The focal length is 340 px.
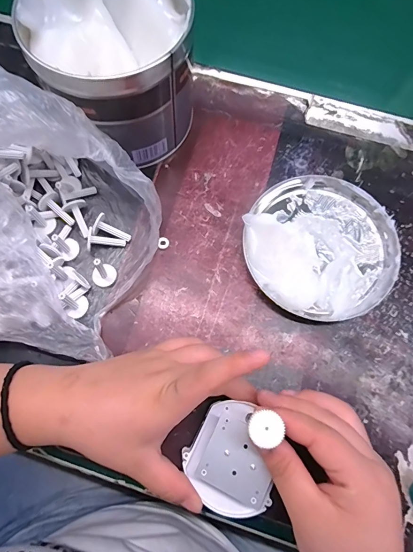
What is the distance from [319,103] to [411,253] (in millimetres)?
174

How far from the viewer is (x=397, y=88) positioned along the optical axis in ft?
2.693

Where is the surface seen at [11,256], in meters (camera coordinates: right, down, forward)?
(-0.144, -0.014, 0.244)

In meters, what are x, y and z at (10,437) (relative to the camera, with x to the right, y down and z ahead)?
(-0.120, 0.098, 0.200)

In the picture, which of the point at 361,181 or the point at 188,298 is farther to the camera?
the point at 361,181

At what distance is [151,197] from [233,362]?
0.136 m

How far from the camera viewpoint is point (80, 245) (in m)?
0.296

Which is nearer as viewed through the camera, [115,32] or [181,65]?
[181,65]

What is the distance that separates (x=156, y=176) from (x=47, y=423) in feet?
0.736

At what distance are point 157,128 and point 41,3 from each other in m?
0.124

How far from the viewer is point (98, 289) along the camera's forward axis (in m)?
0.284

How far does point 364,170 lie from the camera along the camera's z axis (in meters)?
0.337

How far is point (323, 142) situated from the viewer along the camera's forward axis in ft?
1.123

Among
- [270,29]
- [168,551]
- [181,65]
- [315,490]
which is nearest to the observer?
[315,490]

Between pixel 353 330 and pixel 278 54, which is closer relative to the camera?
pixel 353 330

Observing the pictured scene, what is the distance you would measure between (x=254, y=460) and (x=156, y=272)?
16.1 centimetres

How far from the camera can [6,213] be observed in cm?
27.2

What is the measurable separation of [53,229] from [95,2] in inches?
7.42

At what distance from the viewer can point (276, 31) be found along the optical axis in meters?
0.787

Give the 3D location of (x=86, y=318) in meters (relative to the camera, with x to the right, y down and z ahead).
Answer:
(-0.099, 0.035, 0.276)

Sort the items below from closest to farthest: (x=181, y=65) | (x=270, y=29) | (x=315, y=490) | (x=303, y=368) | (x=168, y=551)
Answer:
(x=315, y=490) < (x=181, y=65) < (x=303, y=368) < (x=168, y=551) < (x=270, y=29)

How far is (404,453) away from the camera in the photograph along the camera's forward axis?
0.262 metres

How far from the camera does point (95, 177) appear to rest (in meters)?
0.312
